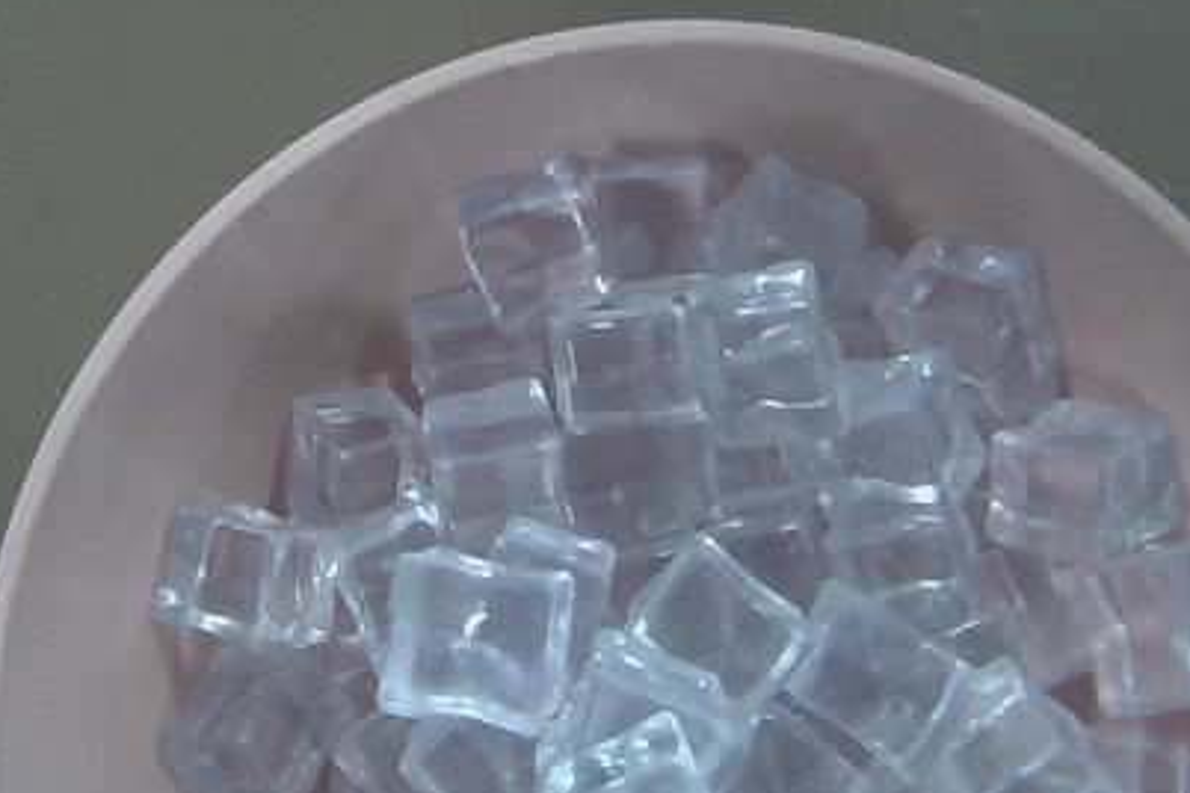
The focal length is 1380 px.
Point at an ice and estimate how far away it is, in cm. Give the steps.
Position in the image: (1081, 480)
Edge pixels: (990, 480), (1176, 480)
Apparent size = 1176 - 990 = 186 px
True size ≈ 2.9 cm
Depth = focal length · true size / apparent size = 1380 · 2.9 / 186 = 21.5 cm
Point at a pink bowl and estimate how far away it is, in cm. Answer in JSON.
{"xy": [279, 294], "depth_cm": 22.7}
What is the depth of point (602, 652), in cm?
20.6
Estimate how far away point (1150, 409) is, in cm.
22.7
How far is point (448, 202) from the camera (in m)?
0.239
